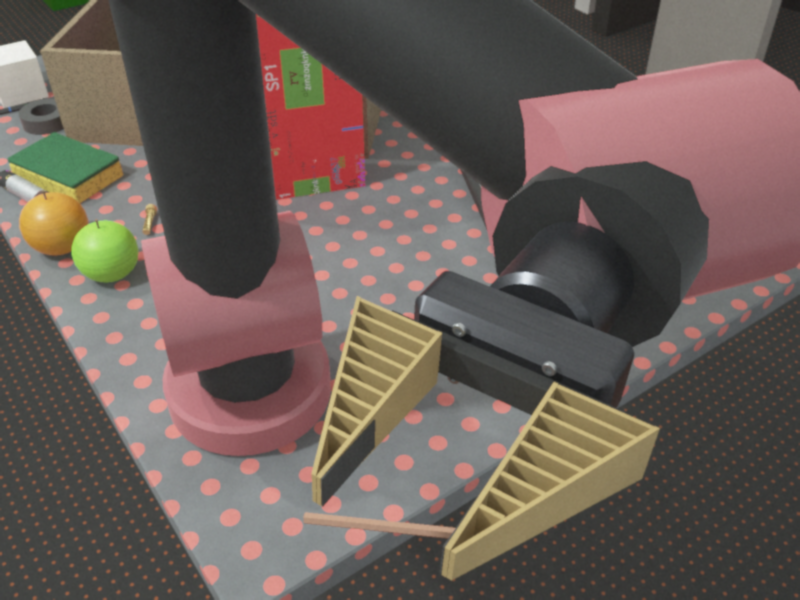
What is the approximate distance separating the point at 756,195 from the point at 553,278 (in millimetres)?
108

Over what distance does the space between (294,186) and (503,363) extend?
68.8 cm

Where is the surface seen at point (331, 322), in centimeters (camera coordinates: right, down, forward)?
(-6.5, 2.1, 78.7)

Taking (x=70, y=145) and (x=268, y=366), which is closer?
(x=268, y=366)

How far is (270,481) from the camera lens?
64.9 centimetres

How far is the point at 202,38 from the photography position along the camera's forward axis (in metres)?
0.452

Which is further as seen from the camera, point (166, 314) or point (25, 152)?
point (25, 152)

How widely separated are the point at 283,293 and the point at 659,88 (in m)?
0.327

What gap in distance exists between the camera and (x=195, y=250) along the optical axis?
558mm

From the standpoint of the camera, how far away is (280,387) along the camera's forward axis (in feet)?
2.218

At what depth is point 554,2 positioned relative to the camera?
145.68 inches

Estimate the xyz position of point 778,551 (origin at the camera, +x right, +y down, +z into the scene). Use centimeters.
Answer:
(74.5, 49.5, 163.0)

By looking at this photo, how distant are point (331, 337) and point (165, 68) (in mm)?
358

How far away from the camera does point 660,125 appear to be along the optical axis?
0.334 m

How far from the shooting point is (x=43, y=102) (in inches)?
42.29

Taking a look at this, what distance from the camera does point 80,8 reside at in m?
3.662

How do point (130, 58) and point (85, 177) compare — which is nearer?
point (130, 58)

